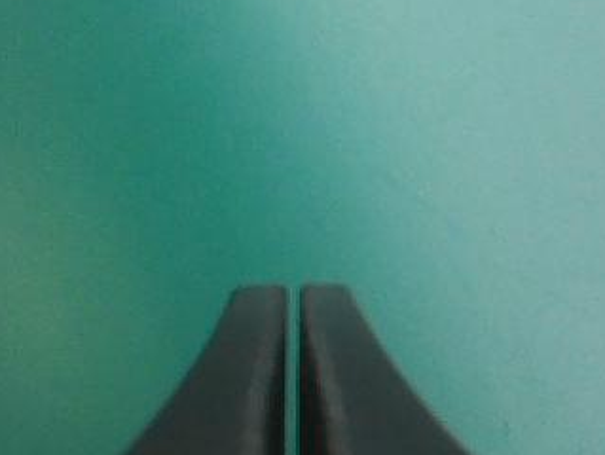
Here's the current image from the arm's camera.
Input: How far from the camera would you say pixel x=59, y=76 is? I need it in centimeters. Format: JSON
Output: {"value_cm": 36.0}
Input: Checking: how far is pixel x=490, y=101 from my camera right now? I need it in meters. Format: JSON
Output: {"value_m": 0.312}
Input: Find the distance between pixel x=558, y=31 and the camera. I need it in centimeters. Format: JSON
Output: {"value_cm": 31.5}
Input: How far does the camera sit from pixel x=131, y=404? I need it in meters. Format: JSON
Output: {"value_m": 0.301}
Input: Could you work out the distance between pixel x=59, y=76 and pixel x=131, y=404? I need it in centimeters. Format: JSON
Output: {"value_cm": 13.4}
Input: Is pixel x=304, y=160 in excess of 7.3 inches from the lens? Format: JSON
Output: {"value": true}
